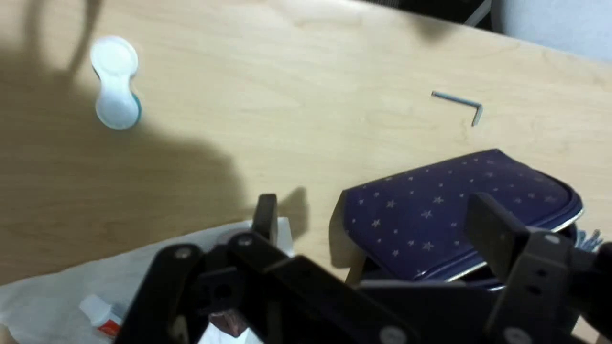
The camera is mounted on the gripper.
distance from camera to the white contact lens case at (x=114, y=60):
26.5 centimeters
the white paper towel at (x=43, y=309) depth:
32.2 centimeters
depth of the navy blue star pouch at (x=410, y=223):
29.0 centimeters
